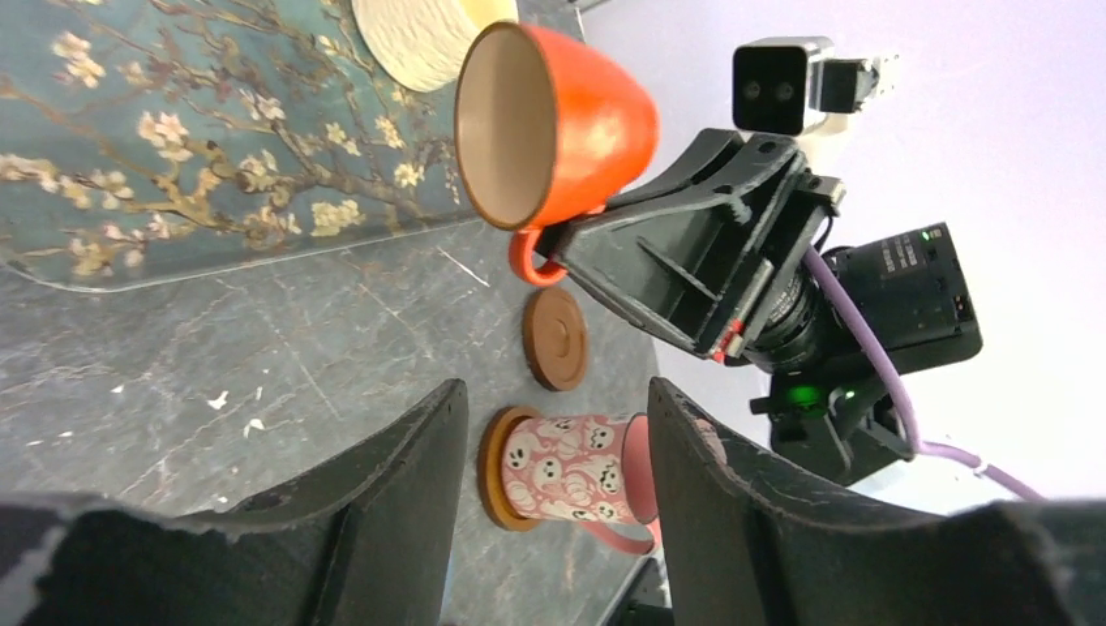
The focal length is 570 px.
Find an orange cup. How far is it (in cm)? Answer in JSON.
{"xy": [554, 118], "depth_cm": 16.1}
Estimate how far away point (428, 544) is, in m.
0.099
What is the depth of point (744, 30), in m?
0.710
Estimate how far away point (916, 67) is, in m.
0.635
